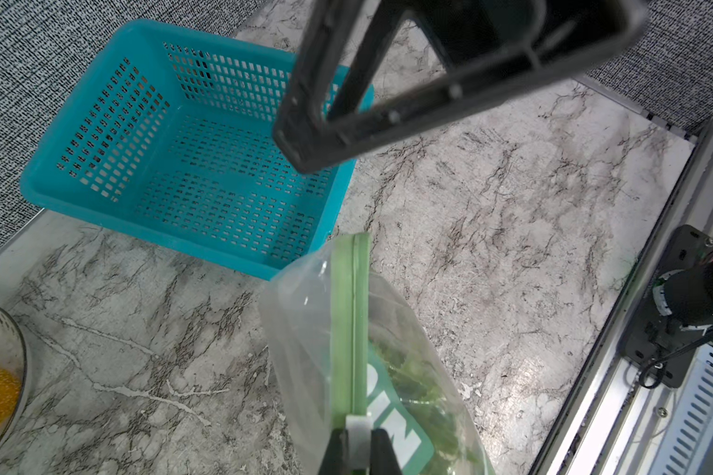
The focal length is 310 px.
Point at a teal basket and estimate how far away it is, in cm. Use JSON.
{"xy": [157, 159], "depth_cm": 45.6}
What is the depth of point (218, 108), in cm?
46.9
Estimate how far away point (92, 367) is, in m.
0.381
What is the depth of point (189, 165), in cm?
45.4
